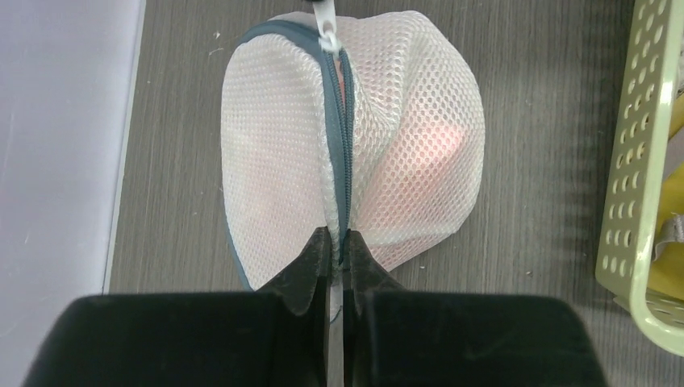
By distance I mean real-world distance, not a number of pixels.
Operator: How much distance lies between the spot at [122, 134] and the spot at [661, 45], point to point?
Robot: It's about 45.2 centimetres.
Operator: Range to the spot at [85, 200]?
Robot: About 37.1 centimetres from the camera.
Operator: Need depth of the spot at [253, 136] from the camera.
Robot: About 19.7 centimetres.
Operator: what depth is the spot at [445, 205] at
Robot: About 18.6 centimetres from the camera.
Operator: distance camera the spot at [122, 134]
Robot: About 38.6 centimetres from the camera.
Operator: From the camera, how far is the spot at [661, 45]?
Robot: The depth is 15.5 centimetres.
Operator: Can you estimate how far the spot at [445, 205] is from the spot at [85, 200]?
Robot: 38.0 centimetres
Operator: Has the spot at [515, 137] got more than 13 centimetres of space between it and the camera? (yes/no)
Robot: Yes
